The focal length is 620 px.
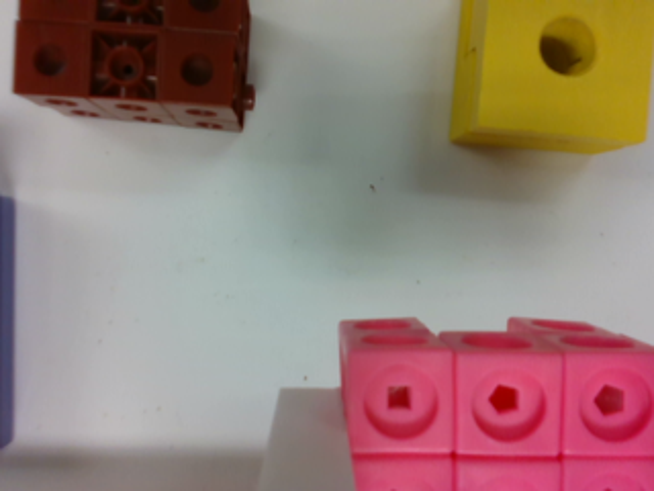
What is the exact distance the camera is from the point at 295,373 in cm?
20.8

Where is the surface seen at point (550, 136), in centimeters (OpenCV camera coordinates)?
(6.5, -3.2, 18.4)

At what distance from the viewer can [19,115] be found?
0.657ft

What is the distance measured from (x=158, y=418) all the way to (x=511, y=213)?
13.5 cm

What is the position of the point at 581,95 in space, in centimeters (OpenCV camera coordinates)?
(7.2, -4.3, 18.1)

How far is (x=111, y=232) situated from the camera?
203mm

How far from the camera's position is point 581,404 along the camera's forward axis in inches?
4.02

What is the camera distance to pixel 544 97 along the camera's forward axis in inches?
7.09

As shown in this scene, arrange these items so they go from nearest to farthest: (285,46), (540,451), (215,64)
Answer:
1. (540,451)
2. (215,64)
3. (285,46)

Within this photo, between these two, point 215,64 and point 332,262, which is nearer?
point 215,64

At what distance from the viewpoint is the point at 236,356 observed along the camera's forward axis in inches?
8.16

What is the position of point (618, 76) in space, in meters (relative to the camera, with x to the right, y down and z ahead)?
(0.083, -0.048, 0.182)

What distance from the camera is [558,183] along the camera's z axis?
21.2 centimetres

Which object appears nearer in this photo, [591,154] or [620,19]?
[620,19]

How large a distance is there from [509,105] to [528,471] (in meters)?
0.111

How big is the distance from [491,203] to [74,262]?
13.8 centimetres

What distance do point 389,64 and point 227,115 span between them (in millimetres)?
61

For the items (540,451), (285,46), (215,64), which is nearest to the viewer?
(540,451)

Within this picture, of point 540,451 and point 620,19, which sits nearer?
point 540,451

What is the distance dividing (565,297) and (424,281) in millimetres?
48

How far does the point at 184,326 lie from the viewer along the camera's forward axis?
0.206 meters

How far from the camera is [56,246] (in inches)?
7.96

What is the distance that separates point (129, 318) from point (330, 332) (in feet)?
0.215
